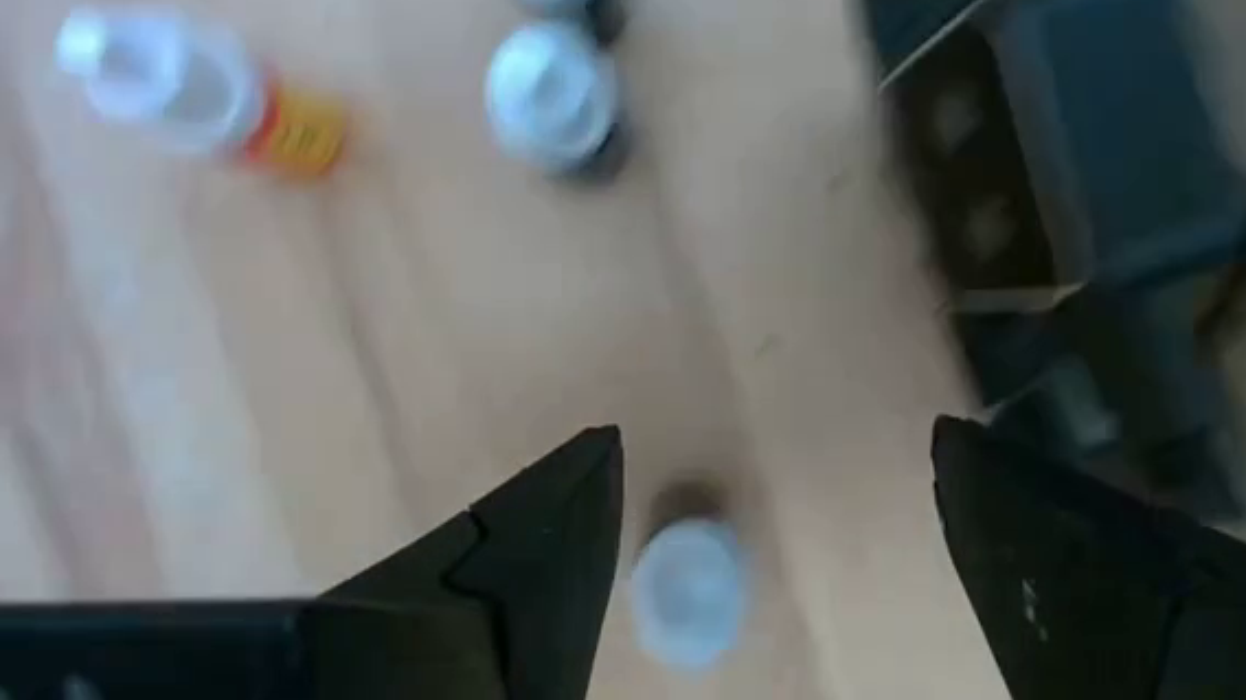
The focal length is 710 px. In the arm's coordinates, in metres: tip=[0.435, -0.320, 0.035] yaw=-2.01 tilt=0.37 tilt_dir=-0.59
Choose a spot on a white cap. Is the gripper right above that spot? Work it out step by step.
White cap: at (692, 584)
Going straight down, the gripper lands at: (751, 414)
Gap right in the image ≈ -0.013 m
Gap up in the image ≈ -0.019 m
Image right, in the arm's axes = (cos(yaw), sin(yaw)) = (cos(-2.01), sin(-2.01)) = (-0.425, -0.905)
Image up, in the arm's axes = (-sin(yaw), cos(yaw)) = (0.905, -0.425)
Move = gap right × image right + gap up × image up = -0.013 × (-0.425, -0.905) + (-0.019) × (0.905, -0.425) = (-0.012, 0.020) m
Goal = tip + move = (0.435, -0.320) + (-0.012, 0.020) = (0.423, -0.300) m
Distance to move = √((-0.012)² + 0.020²) = 0.023 m
Lined up (within 0.02 m)? 0.023 ≥ 0.02, so no
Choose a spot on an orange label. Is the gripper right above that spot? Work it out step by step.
Orange label: at (301, 132)
Going straight down, the gripper lands at: (751, 414)
Gap right in the image ≈ -0.080 m
Gap up in the image ≈ 0.052 m
Image right, in the arm's axes = (cos(yaw), sin(yaw)) = (cos(-2.01), sin(-2.01)) = (-0.425, -0.905)
Image up, in the arm's axes = (-sin(yaw), cos(yaw)) = (0.905, -0.425)
Move = gap right × image right + gap up × image up = -0.080 × (-0.425, -0.905) + 0.052 × (0.905, -0.425) = (0.081, 0.050) m
Goal = tip + move = (0.435, -0.320) + (0.081, 0.050) = (0.516, -0.270) m
Distance to move = √(0.081² + 0.050²) = 0.095 m
Lined up (within 0.02 m)? 0.095 ≥ 0.02, so no
